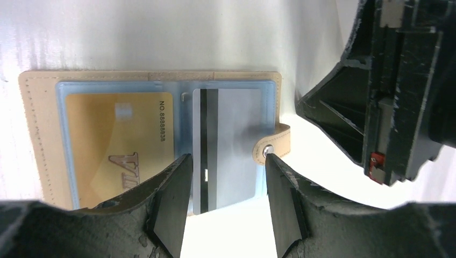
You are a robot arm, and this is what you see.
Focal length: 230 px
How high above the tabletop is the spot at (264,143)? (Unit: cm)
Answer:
1.9
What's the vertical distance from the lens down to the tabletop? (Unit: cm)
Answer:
14.8
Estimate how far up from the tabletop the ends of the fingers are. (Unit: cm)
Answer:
2.3
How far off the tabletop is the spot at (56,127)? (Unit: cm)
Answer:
0.0
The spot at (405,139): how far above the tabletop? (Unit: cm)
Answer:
10.1
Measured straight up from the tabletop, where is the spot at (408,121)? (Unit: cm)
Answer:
10.2
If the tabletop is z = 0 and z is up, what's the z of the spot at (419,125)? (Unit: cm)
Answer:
10.6
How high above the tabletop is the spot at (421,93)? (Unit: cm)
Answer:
10.6
